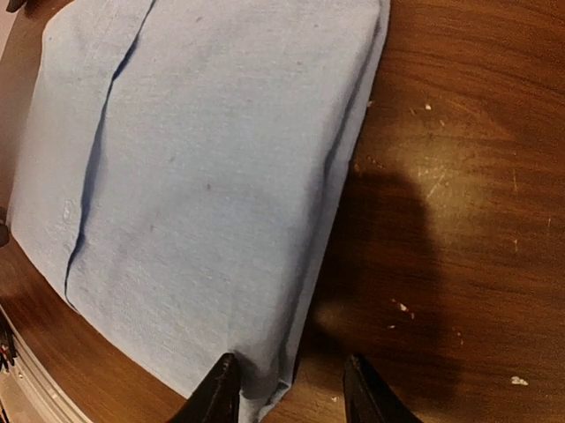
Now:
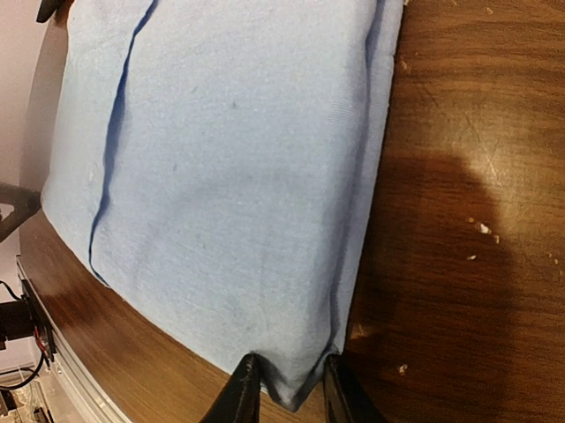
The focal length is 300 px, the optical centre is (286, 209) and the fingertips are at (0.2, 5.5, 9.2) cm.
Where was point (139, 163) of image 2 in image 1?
[115, 212]
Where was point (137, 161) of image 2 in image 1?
[113, 210]
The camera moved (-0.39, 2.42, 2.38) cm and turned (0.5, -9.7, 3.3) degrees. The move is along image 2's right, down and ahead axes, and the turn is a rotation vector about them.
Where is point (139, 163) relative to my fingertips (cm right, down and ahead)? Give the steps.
In image 1: (115, 212)
Lens distortion: too large to triangulate
Depth by eye ≈ 12.1 cm
Right of the camera ≈ -6.6 cm
Down from the camera ≈ -2.1 cm
From the fingertips = (right, down, depth) − fingertips = (-6.6, -2.1, 12.1) − (0.2, 5.5, 9.2) = (-6.8, -7.6, 2.9) cm
Is that point where the fingertips would close? no
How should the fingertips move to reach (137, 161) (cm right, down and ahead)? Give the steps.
In image 1: (113, 210)
Lens distortion: too large to triangulate
Depth by eye ≈ 12.2 cm
Right of the camera ≈ -6.7 cm
Down from the camera ≈ -2.2 cm
From the fingertips = (right, down, depth) − fingertips = (-6.7, -2.2, 12.2) − (0.2, 5.5, 9.2) = (-6.9, -7.7, 3.0) cm
Is that point where the fingertips would close? no
